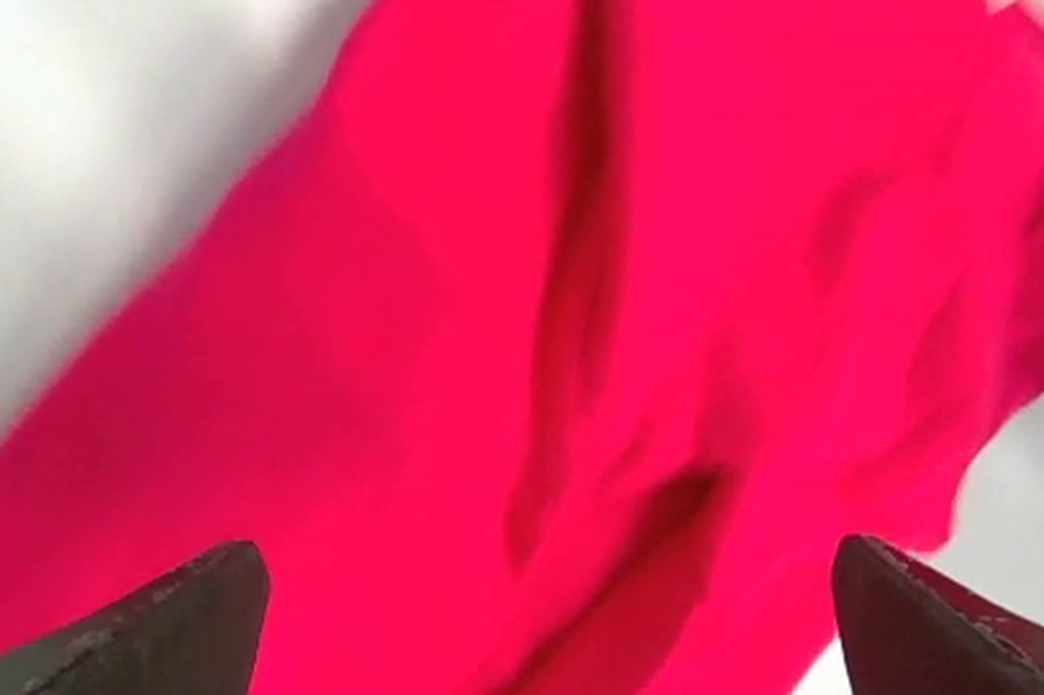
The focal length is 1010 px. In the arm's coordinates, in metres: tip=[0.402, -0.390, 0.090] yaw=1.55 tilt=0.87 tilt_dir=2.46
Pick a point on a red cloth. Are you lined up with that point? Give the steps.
Red cloth: at (675, 232)
Going straight down, the gripper lands at: (341, 467)
Gap right in the image ≈ 0.077 m
Gap up in the image ≈ 0.047 m
Image right, in the arm's axes = (cos(yaw), sin(yaw)) = (cos(1.55), sin(1.55)) = (0.021, 1.000)
Image up, in the arm's axes = (-sin(yaw), cos(yaw)) = (-1.000, 0.021)
Move = gap right · image right + gap up · image up = 0.077 · (0.021, 1.000) + 0.047 · (-1.000, 0.021) = (-0.045, 0.078) m
New position = tip + move = (0.402, -0.390) + (-0.045, 0.078) = (0.357, -0.312) m
Distance to move = √((-0.045)² + 0.078²) = 0.090 m
Lined up (within 0.02 m)? 0.090 ≥ 0.02, so no
